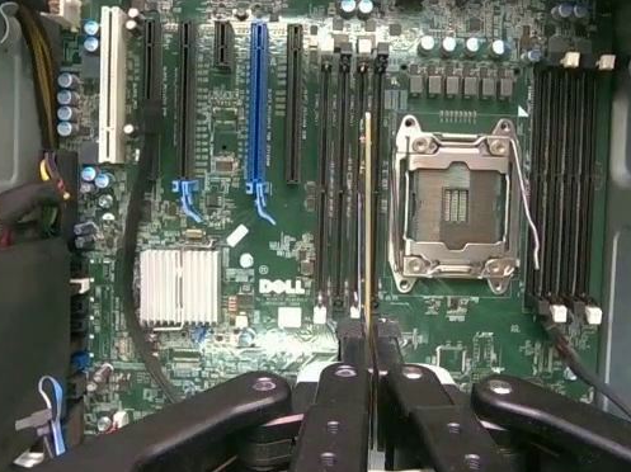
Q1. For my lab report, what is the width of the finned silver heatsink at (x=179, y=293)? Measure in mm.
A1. ~45 mm

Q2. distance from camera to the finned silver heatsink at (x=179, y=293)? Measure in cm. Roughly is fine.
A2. ~28 cm

